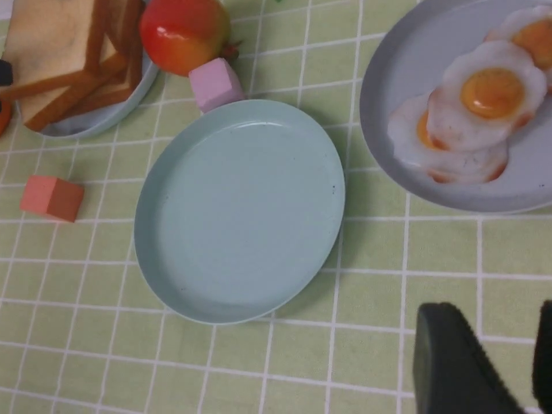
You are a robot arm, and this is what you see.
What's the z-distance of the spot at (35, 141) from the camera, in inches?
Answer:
About 22.6 in from the camera.
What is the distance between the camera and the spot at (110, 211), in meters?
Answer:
I'd say 0.494 m.
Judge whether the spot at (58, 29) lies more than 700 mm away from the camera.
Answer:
no
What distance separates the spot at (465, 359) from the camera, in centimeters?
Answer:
About 8.2 cm from the camera.
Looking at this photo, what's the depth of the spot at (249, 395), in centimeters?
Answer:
Estimated at 37.5 cm.
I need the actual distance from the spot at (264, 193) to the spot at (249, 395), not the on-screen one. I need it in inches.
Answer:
My estimate is 6.1 in.
